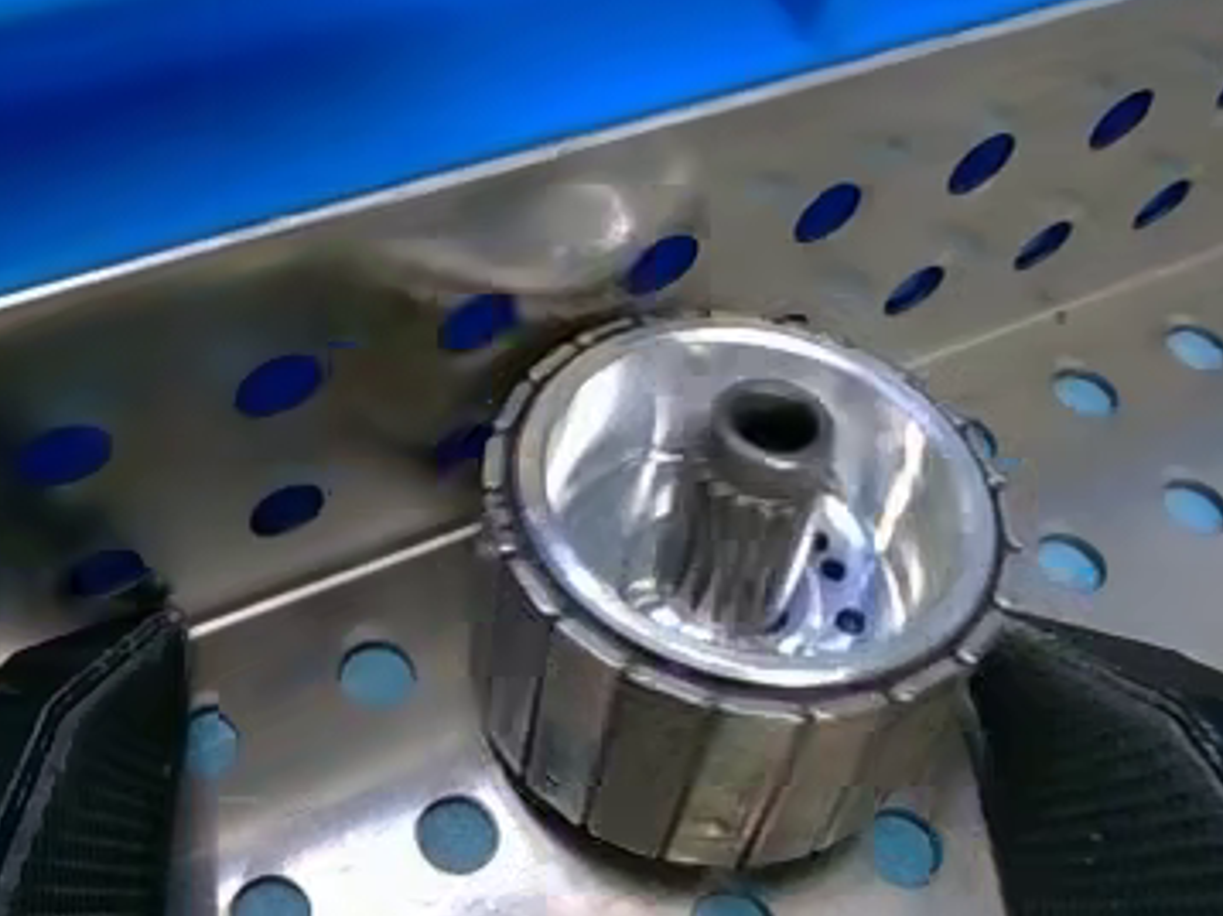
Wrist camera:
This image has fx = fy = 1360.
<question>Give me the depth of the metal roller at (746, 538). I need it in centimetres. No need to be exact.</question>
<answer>9 cm</answer>
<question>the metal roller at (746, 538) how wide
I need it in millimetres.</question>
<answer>33 mm</answer>
